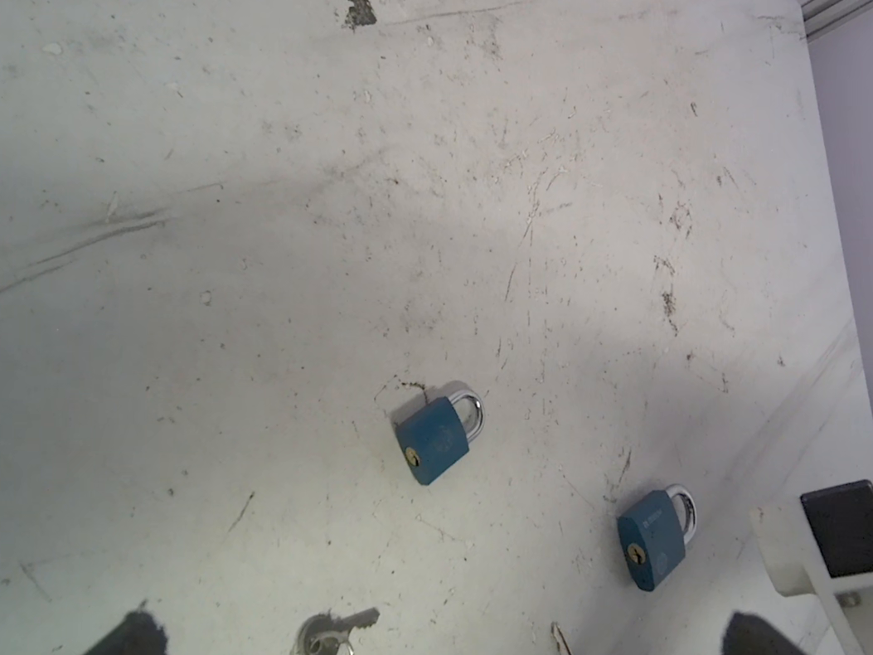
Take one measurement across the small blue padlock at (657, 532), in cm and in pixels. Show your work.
Physical size ~ 4.0 cm
Edge pixels: (635, 504), (680, 560)
Size in the image = sqrt((680 - 635)**2 + (560 - 504)**2) = 72 px
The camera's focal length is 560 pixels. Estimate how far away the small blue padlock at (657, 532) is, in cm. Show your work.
Depth = focal length * physical size / size in the image = 560 * 4.0 / 72 = 31.1 cm
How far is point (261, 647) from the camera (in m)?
0.18
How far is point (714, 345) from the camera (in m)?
0.39
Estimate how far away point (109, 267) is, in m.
0.17
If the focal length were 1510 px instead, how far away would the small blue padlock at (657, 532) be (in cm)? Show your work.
Depth = focal length * physical size / size in the image = 1510 * 4.0 / 72 = 83.9 cm
